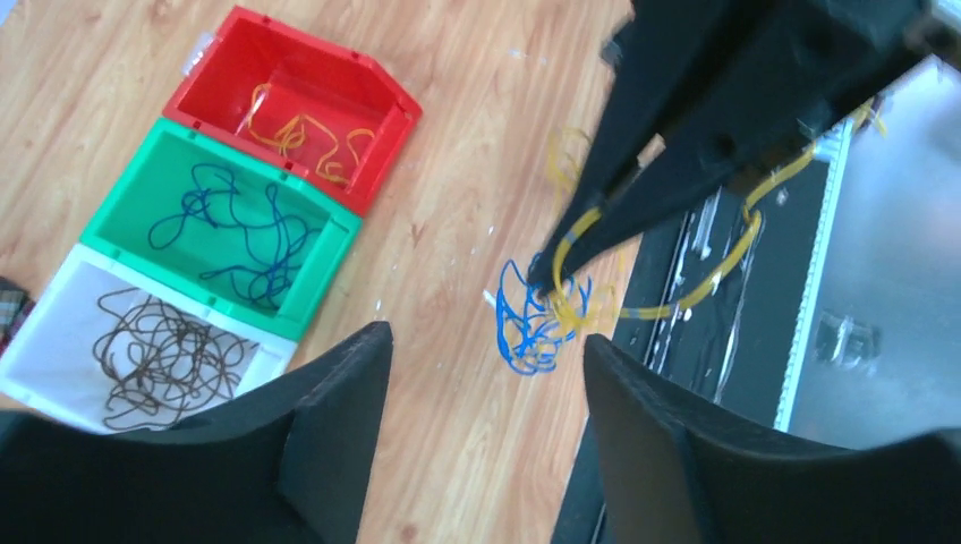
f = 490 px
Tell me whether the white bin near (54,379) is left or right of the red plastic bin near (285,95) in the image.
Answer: Left.
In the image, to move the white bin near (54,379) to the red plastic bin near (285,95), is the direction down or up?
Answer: Up.
